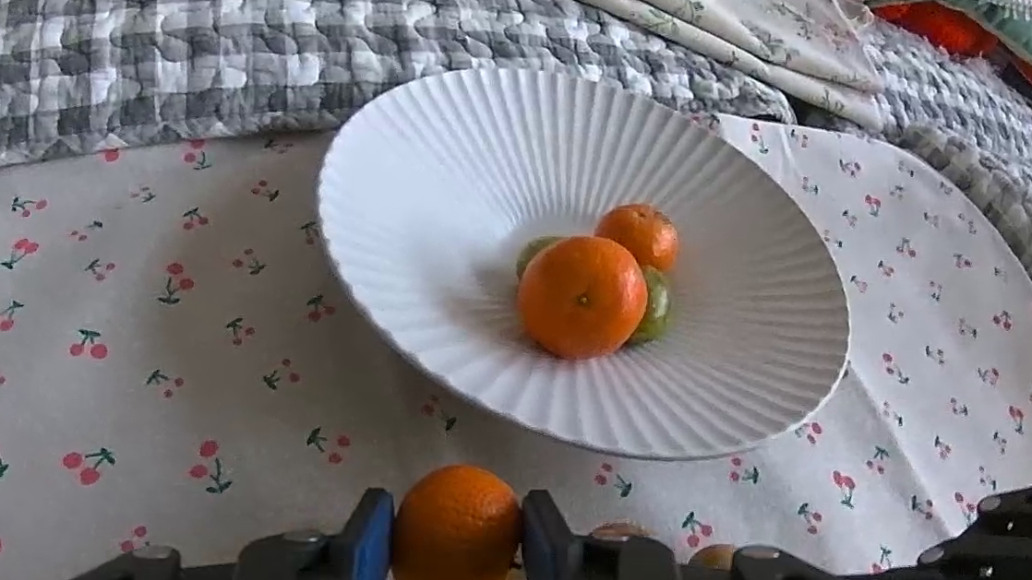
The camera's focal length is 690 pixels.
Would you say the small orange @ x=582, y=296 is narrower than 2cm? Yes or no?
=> no
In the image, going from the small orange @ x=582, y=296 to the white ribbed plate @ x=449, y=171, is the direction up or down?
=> up
